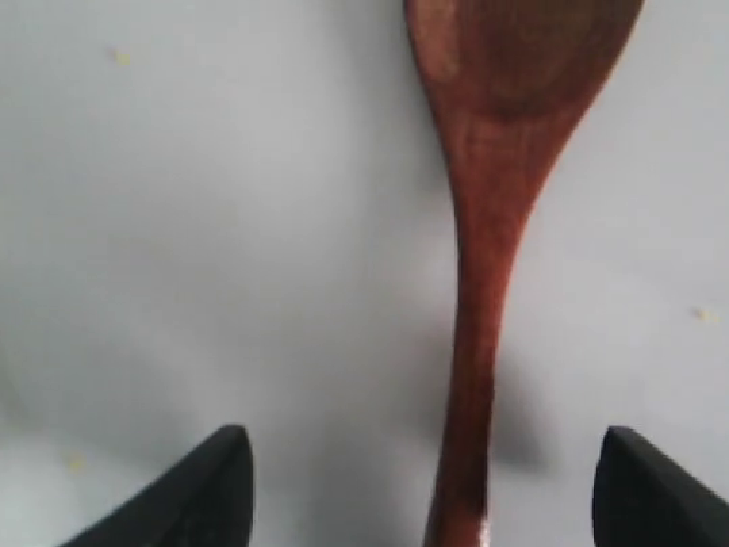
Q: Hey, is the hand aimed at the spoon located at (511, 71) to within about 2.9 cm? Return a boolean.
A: False
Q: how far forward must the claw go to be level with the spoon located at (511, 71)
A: 1.8 cm
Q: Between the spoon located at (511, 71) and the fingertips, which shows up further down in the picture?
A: The fingertips
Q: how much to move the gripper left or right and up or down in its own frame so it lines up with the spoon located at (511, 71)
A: Right: 1.5 cm, up: 6.8 cm
